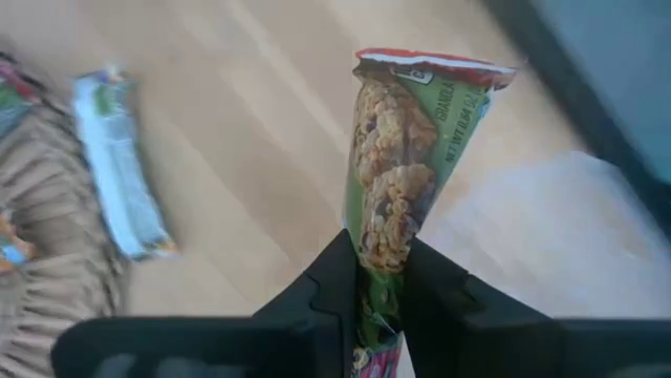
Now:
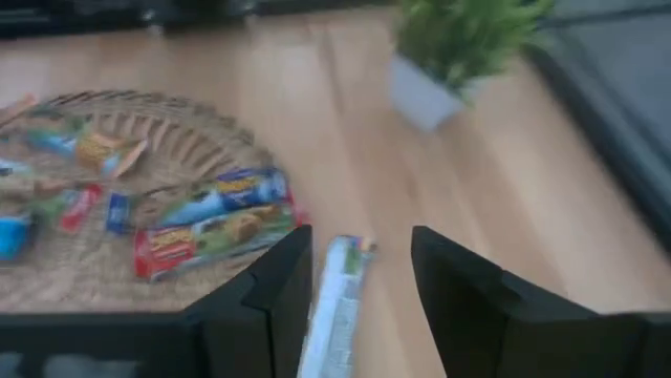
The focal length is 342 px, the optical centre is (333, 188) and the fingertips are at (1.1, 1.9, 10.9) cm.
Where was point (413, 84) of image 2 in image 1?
out of view
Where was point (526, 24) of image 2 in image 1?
out of view
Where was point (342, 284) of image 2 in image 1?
[104, 128]
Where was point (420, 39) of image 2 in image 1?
out of view
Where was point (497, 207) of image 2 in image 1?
out of view
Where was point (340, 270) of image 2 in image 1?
[95, 114]
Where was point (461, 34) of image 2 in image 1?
out of view
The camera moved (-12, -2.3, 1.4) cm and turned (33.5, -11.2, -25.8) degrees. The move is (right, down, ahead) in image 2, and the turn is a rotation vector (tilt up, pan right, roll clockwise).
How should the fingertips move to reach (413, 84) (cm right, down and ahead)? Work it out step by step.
Same point in image 1: out of view, so can't triangulate
Depth by eye: about 31.3 cm
Right of the camera = (x - centre x) * depth / focal length = (413 - 333) * 31.3 / 342 = 7.3 cm
Down from the camera = (y - centre y) * depth / focal length = (84 - 188) * 31.3 / 342 = -9.5 cm
From the fingertips = (right, down, depth) - fingertips = (7.3, -9.5, 31.3) - (1.1, 1.9, 10.9) = (6.2, -11.4, 20.4) cm
Between the fingers? no
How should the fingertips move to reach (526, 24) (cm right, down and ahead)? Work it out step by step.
Same point in image 1: out of view, so can't triangulate
Depth by eye: about 24.5 cm
Right of the camera: about 14.0 cm
Down from the camera: about -11.9 cm
From the fingertips = (right, down, depth) - fingertips = (14.0, -11.9, 24.5) - (1.1, 1.9, 10.9) = (12.9, -13.8, 13.6) cm
Between the fingers? no
